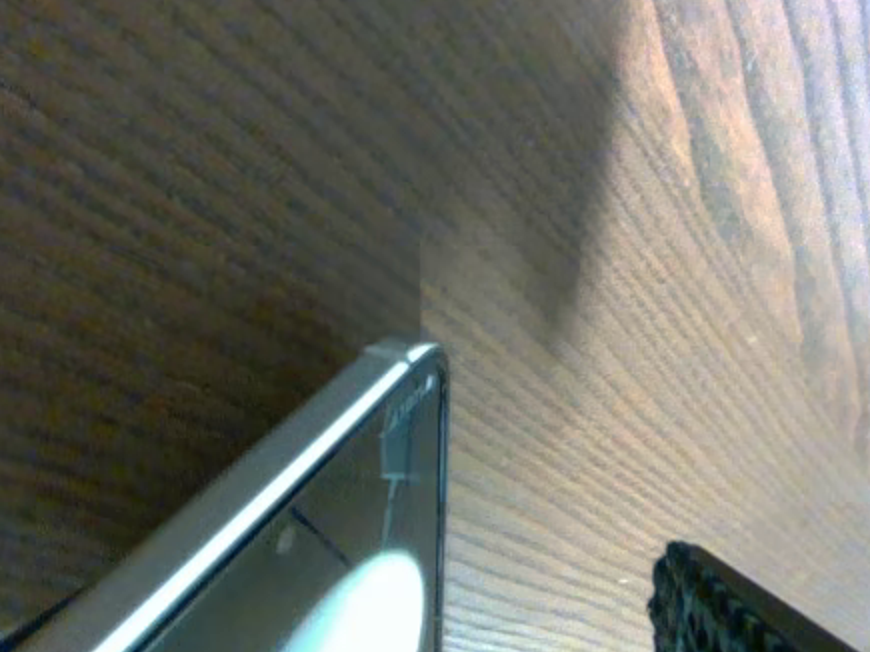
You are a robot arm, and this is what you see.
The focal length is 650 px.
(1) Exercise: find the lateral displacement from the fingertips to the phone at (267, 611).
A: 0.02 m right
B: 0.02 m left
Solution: B: 0.02 m left
